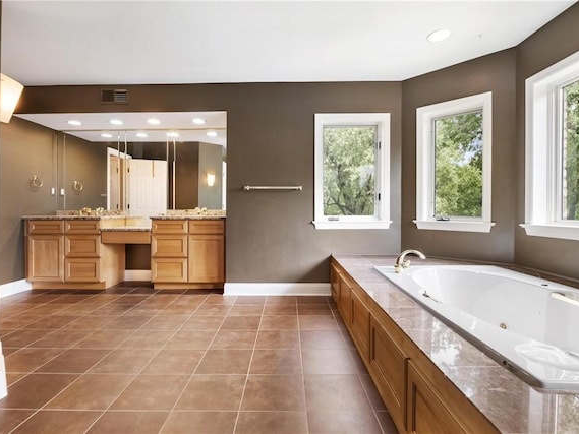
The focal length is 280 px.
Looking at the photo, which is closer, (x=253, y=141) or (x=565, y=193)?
(x=565, y=193)

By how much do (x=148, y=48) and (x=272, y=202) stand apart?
6.11 ft

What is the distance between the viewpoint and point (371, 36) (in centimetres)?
232

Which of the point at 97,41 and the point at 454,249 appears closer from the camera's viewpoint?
the point at 97,41

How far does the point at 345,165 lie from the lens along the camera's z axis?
3.32m

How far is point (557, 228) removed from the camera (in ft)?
6.77

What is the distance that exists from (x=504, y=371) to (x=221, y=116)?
3352mm

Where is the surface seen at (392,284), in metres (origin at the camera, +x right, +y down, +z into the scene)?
(0.70, 0.46, 1.91)

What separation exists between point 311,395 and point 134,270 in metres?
3.26

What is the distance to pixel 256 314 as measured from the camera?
8.62ft

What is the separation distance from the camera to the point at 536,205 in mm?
2274

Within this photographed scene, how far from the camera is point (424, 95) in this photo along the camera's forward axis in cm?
300

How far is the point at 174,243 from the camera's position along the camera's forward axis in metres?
3.36

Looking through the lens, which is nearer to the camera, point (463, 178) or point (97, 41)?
point (97, 41)

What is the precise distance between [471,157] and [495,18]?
1146 millimetres

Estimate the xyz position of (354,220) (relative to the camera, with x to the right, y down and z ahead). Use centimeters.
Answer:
(76, 4, 327)

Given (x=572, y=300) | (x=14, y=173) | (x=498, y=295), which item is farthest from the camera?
(x=14, y=173)

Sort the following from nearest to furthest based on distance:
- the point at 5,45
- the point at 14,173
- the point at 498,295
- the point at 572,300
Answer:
the point at 572,300
the point at 498,295
the point at 5,45
the point at 14,173

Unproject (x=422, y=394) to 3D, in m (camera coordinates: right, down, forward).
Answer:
(0.47, 0.63, 0.98)

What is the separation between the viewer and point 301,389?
153cm

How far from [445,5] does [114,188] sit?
418 cm

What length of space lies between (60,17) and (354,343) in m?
3.26

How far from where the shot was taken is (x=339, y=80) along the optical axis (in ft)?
10.3
